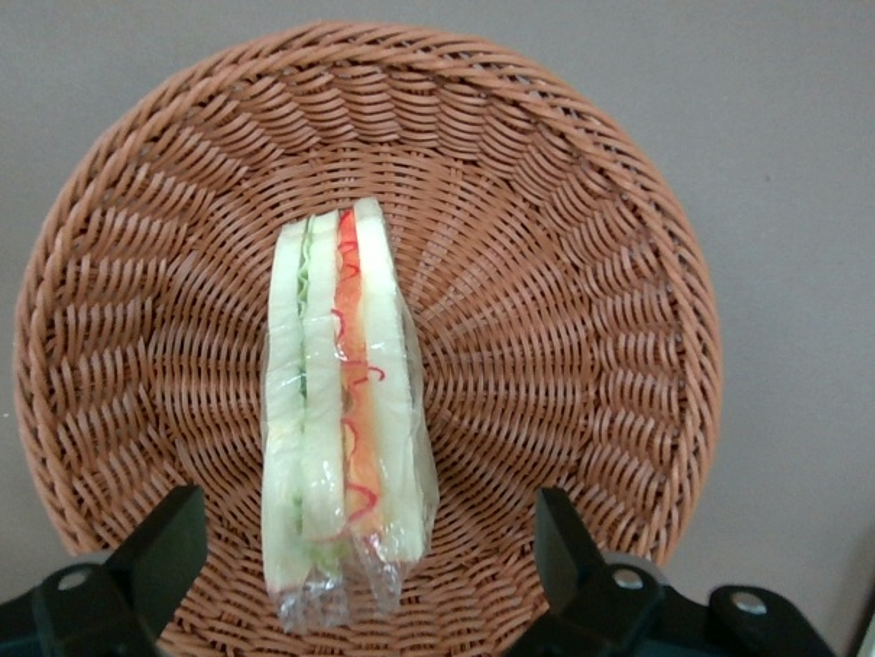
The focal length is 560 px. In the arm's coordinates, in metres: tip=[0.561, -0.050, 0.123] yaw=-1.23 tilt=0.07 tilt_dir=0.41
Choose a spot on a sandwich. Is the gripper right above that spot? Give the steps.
Sandwich: pixel (343, 413)
Where the gripper would land: (376, 484)
Gap right in the image ≈ -0.011 m
Gap up in the image ≈ 0.021 m
Image right, in the arm's axes = (cos(yaw), sin(yaw)) = (cos(-1.23), sin(-1.23)) = (0.334, -0.942)
Image up, in the arm's axes = (-sin(yaw), cos(yaw)) = (0.942, 0.334)
Move = gap right × image right + gap up × image up = -0.011 × (0.334, -0.942) + 0.021 × (0.942, 0.334) = (0.016, 0.017) m
Goal = tip + move = (0.561, -0.050) + (0.016, 0.017) = (0.577, -0.033) m
Length of the move = √(0.016² + 0.017²) = 0.023 m
Lined up (within 0.02 m)? 0.023 ≥ 0.02, so no
